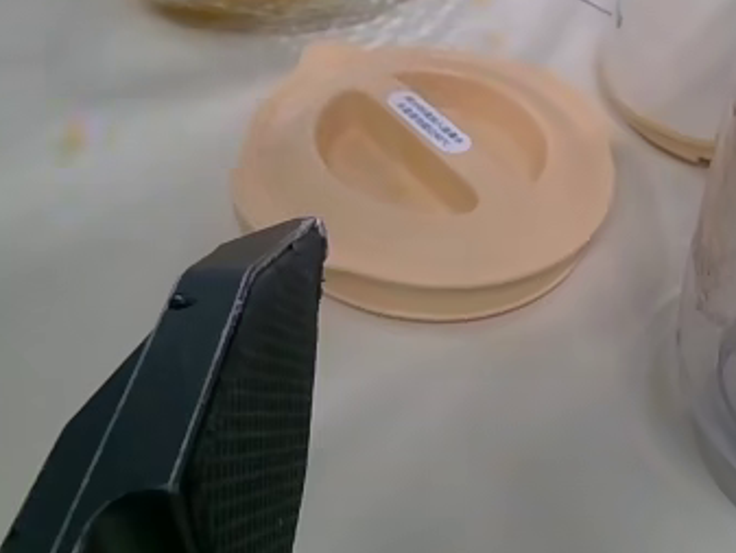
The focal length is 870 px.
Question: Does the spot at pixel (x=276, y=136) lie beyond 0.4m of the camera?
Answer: No

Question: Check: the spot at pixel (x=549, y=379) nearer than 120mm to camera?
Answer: No

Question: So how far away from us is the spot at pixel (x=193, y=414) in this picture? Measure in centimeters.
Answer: 6.5cm

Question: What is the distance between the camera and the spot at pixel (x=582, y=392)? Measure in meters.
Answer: 0.254m

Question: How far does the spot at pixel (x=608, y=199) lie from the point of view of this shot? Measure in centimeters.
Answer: 29.3cm

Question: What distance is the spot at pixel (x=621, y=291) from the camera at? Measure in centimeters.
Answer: 28.1cm

